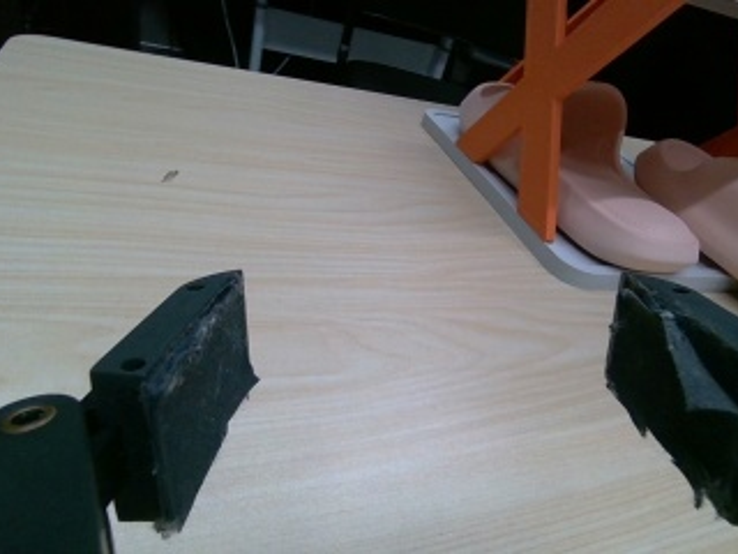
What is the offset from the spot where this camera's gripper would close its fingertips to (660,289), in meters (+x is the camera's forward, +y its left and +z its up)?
(-0.024, -0.039, 0.005)

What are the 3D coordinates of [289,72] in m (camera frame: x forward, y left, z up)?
(2.025, 0.319, 0.822)

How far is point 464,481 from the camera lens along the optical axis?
6.95 inches

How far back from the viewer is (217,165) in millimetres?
317

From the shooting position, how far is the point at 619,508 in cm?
18.2

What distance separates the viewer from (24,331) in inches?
7.26

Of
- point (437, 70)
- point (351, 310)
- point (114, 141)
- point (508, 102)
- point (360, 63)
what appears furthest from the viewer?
point (437, 70)

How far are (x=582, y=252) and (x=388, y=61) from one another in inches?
70.75

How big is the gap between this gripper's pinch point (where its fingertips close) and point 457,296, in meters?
0.156

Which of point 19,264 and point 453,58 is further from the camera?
point 453,58

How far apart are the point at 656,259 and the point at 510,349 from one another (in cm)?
13.2

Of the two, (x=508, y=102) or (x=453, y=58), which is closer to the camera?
(x=508, y=102)

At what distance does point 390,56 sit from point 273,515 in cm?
199.4

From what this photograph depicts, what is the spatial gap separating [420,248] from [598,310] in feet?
0.366

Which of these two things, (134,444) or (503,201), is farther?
(503,201)

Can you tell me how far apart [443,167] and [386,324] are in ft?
0.697

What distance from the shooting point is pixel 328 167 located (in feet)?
1.161

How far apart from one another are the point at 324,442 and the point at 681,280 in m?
0.284

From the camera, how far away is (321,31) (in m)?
1.900

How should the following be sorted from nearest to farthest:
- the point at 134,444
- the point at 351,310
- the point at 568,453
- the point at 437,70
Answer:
the point at 134,444, the point at 568,453, the point at 351,310, the point at 437,70

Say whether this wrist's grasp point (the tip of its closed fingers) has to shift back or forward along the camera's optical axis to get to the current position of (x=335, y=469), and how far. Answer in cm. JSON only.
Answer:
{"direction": "forward", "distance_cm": 5.6}

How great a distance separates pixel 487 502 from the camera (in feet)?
0.564

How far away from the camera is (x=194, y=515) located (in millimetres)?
147

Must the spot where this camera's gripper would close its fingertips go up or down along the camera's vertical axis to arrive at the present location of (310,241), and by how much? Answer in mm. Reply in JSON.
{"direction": "up", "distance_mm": 27}

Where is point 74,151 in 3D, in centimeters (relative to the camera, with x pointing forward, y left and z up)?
(29.1, 16.8, 7.2)

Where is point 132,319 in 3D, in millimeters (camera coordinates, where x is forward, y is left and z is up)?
(201, 93, -17)

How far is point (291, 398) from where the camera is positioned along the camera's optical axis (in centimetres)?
18.8
